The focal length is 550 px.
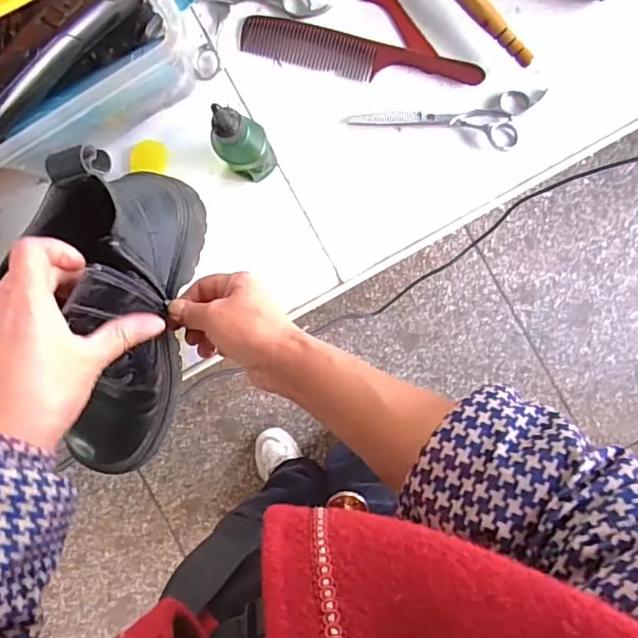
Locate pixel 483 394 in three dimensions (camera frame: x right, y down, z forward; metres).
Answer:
(0.087, 0.040, 0.291)

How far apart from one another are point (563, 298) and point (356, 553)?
1194 mm

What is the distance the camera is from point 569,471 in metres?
0.25

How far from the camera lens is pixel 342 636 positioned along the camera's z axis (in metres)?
0.16

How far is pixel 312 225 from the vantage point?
0.48m

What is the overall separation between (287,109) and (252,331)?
22.4 centimetres

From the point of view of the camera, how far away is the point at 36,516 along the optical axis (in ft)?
0.90

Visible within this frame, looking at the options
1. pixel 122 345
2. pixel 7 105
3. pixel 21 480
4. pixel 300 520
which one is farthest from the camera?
pixel 7 105

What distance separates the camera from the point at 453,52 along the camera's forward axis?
0.47 metres

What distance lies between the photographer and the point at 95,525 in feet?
4.26

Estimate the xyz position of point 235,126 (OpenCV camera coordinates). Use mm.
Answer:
(-58, -133, 380)

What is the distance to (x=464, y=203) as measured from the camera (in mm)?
473

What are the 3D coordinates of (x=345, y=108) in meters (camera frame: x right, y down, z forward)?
(0.023, -0.182, 0.474)

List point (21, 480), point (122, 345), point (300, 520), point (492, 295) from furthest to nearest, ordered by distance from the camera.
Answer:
point (492, 295) → point (122, 345) → point (21, 480) → point (300, 520)

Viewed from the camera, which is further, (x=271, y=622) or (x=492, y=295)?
(x=492, y=295)

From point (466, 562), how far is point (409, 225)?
34.8 centimetres

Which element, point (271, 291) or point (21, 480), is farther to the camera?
point (271, 291)

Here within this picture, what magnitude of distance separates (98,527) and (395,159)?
3.892ft

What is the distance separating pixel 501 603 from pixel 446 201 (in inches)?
14.79

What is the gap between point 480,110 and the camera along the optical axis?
0.47 m

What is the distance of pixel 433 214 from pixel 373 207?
5.2 cm

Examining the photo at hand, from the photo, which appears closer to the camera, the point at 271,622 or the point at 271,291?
the point at 271,622

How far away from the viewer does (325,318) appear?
124.2 centimetres
